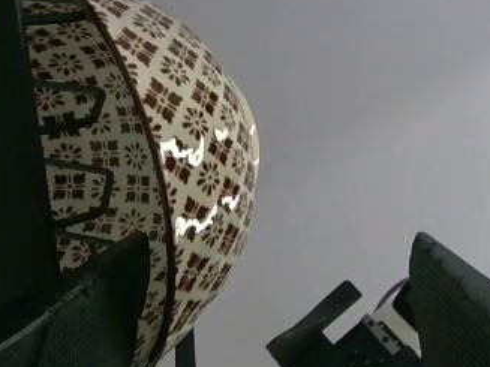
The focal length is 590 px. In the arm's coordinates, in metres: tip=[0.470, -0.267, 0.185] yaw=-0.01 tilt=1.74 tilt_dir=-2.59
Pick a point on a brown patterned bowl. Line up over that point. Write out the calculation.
Brown patterned bowl: at (150, 140)
Where the gripper would land: (225, 275)
Offset right in the image ≈ 0.016 m (as if seen from straight overhead; perspective puts the point's pixel left of the landing spot)
Offset up in the image ≈ -0.040 m (as if seen from straight overhead; perspective puts the point's pixel above the landing spot)
Image right, in the arm's axes = (cos(yaw), sin(yaw)) = (cos(-0.01), sin(-0.01)) = (1.000, -0.010)
Image up, in the arm's axes = (-sin(yaw), cos(yaw)) = (0.010, 1.000)
Move = offset right · image right + offset up · image up = 0.016 · (1.000, -0.010) + (-0.040) · (0.010, 1.000) = (0.016, -0.040) m
Target = tip + move = (0.470, -0.267) + (0.016, -0.040) = (0.486, -0.307) m
Distance to move = √(0.016² + (-0.040)²) = 0.043 m
Already lined up (within 0.02 m)? 0.043 ≥ 0.02, so no
